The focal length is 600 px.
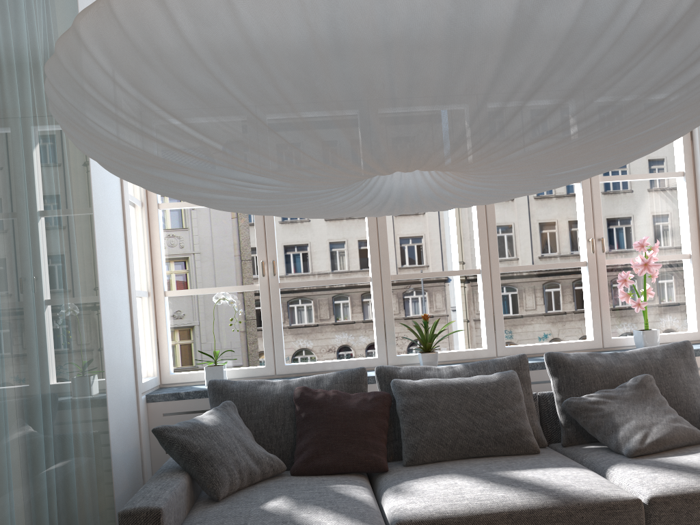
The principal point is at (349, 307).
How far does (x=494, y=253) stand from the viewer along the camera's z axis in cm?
378

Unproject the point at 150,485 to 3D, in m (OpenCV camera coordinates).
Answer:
(-0.79, 0.70, 2.39)

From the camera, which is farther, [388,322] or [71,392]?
[388,322]

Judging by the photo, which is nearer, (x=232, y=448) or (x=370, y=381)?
(x=232, y=448)

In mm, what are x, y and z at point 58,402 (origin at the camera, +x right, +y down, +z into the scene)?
(-1046, 341, 2169)

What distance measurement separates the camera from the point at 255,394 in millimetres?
3041

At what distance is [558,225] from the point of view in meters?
50.8

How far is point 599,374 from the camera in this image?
124 inches

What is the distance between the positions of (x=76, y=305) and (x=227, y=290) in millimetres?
1312

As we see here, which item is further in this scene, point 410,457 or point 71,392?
point 410,457

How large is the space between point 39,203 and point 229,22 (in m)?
1.67

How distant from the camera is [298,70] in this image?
2.66 ft

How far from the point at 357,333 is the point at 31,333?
5677cm

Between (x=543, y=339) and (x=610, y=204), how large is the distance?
40.2ft

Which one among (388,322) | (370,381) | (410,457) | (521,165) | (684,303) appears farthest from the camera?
(684,303)

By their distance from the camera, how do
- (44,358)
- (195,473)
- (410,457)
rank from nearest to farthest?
(44,358) < (195,473) < (410,457)

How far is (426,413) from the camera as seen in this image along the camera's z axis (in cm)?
290

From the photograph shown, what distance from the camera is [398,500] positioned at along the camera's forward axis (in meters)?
2.40

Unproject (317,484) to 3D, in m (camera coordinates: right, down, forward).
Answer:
(-0.14, 0.77, 2.63)

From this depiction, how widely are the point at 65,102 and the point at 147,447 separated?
2568mm

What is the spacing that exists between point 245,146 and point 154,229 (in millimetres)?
2811

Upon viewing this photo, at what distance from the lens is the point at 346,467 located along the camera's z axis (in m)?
2.76

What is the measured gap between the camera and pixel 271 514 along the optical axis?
7.45 ft
